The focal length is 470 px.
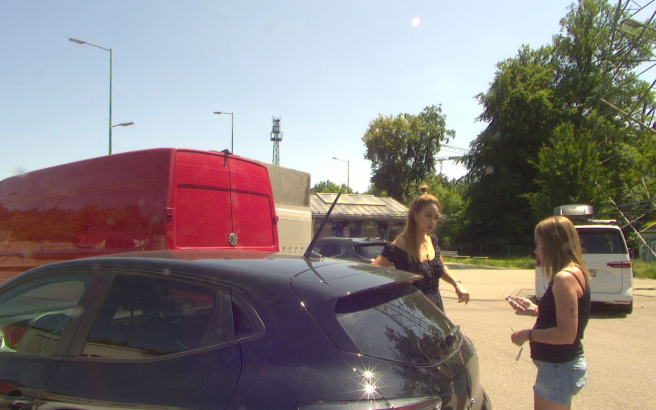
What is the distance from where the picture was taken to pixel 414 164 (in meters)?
63.4

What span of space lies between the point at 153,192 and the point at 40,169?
9.15ft

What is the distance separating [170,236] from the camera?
4.82 metres

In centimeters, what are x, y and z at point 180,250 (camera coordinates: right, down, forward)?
(-155, 46, 488)

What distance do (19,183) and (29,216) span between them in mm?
755

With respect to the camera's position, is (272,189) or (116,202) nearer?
(116,202)

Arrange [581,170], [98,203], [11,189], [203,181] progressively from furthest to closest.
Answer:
[581,170]
[11,189]
[98,203]
[203,181]

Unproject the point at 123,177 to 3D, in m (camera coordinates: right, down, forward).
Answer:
(-2.33, -0.30, 5.35)

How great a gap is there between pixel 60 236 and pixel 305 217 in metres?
4.54

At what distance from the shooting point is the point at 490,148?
49951 mm

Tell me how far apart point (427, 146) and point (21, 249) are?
63.4 meters

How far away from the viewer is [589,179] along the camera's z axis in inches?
1278

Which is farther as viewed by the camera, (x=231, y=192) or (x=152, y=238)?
(x=231, y=192)

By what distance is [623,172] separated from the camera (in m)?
52.7

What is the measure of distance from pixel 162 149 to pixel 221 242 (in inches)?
45.7

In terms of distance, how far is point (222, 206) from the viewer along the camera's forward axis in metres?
5.40

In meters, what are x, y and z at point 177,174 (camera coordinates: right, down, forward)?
(-1.59, -0.31, 4.98)

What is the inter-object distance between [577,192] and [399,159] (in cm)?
3551

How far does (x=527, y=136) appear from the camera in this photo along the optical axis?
164 feet

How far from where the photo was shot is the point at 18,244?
260 inches

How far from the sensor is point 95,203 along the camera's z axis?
5.59 metres

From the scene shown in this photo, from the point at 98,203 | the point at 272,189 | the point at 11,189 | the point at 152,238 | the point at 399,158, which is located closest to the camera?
the point at 152,238

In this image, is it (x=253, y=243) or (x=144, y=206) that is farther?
(x=253, y=243)
